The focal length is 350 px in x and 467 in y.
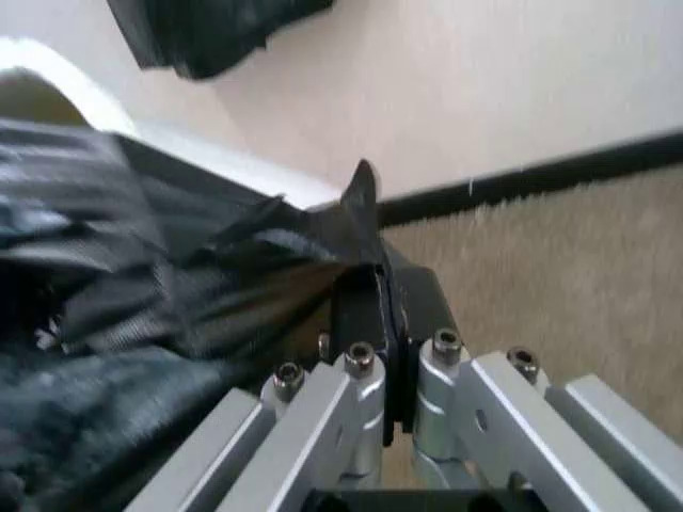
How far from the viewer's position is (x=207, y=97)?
507 mm

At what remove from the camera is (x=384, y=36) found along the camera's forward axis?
42.4 cm

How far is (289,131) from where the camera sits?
1.755 feet

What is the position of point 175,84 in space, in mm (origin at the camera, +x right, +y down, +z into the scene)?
(-235, -188, 495)

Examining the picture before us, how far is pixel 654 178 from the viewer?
50.5 centimetres

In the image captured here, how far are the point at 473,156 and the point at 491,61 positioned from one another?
4.82 inches

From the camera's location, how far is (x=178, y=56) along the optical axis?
33.9 cm

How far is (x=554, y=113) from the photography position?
0.471 metres

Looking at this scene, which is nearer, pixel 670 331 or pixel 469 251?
pixel 670 331

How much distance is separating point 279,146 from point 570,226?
46.1 cm

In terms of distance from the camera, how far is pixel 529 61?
0.427 meters

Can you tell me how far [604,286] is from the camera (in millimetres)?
470

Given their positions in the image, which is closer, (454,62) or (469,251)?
(454,62)

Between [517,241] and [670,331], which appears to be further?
[517,241]

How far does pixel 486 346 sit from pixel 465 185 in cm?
19.8

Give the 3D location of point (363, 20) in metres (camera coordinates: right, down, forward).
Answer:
(0.030, -0.214, 0.414)

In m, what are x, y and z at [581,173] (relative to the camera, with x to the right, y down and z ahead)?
(0.374, -0.098, 0.526)

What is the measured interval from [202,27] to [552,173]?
0.511 meters

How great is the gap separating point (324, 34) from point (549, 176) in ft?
1.249

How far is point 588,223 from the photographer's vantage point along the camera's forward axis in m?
0.513

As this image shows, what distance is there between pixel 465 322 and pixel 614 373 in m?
0.183
